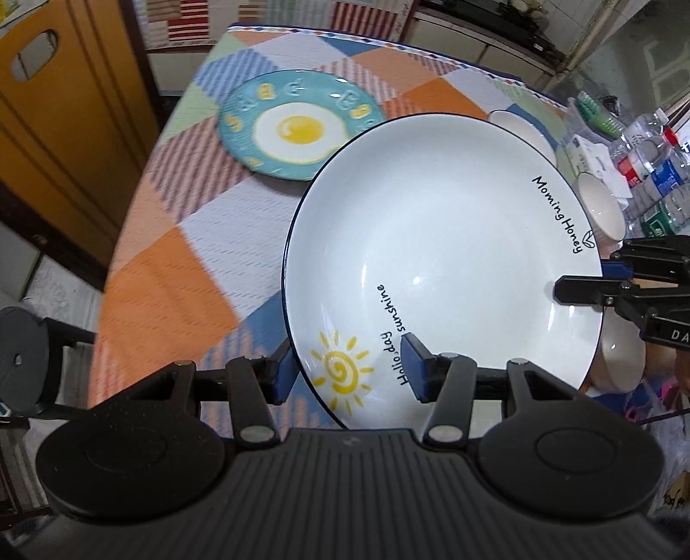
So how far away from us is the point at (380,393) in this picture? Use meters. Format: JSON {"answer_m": 0.149}
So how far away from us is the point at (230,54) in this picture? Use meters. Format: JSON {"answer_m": 0.415}
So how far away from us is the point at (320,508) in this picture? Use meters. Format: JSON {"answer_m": 0.042}
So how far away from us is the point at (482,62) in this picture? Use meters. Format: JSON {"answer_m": 1.136}
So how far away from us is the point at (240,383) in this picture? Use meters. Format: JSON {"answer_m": 0.084}
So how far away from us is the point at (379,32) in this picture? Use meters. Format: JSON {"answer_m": 1.052}
